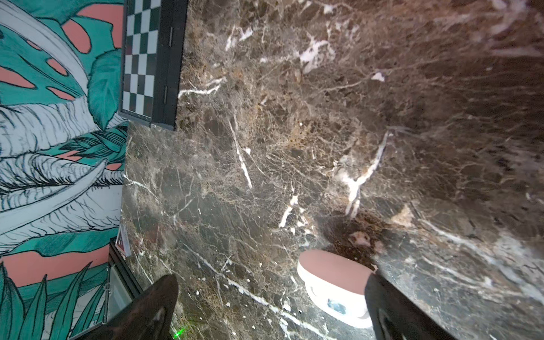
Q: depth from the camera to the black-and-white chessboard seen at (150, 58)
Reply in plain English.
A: Relative to the camera, the black-and-white chessboard seen at (150, 58) sits at a depth of 27.5 centimeters.
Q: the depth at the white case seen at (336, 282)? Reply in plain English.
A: Measured from the camera, the white case seen at (336, 282) is 12.3 centimeters away.
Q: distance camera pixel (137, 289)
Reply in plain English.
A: The distance from the camera to pixel (137, 289) is 43.1 centimeters.
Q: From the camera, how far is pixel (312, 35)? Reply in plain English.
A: In this image, the depth of pixel (312, 35) is roughly 17.6 centimeters.
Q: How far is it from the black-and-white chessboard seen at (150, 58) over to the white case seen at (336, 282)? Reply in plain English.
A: The 3D distance between the black-and-white chessboard seen at (150, 58) and the white case seen at (336, 282) comes to 34.5 centimeters.
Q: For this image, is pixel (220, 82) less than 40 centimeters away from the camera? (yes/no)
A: Yes.
